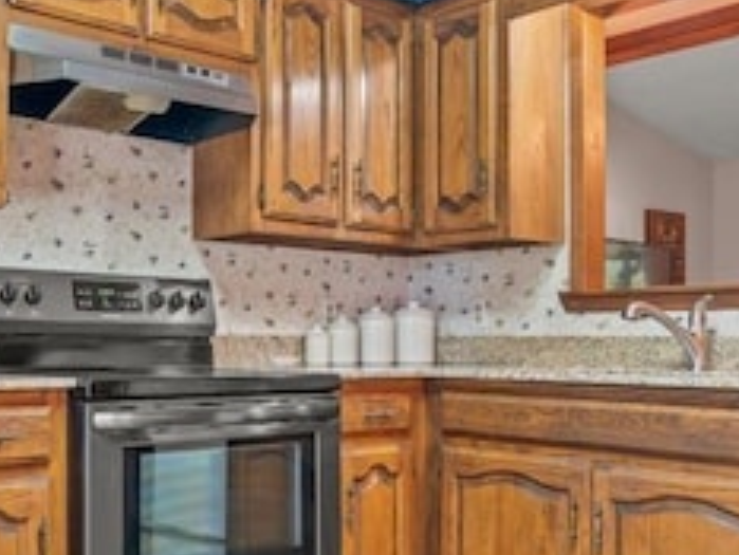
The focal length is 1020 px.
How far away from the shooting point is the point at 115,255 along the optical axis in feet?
9.80

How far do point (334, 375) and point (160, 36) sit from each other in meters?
1.05

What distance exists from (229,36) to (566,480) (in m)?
1.56

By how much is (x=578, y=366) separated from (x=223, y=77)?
4.76ft

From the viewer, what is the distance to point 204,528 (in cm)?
243

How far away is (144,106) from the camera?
2.78 meters

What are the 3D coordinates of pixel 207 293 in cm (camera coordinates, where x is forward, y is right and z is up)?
(313, -51, -5)

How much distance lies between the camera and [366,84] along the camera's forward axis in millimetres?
3384

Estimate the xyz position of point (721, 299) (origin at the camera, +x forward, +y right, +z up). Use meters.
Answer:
(3.05, 0.99, -0.07)

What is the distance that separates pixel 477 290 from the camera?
370cm

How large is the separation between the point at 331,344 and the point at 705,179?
131 cm

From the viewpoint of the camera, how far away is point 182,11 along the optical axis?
2.86m

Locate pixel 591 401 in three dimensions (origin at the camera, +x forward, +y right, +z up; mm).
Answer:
(2664, 554, -320)

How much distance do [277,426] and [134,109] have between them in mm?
962

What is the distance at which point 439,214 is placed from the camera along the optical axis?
11.4ft

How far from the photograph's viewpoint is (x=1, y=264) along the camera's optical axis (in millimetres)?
2711

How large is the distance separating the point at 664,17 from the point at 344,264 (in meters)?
1.33

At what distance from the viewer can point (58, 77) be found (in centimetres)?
247
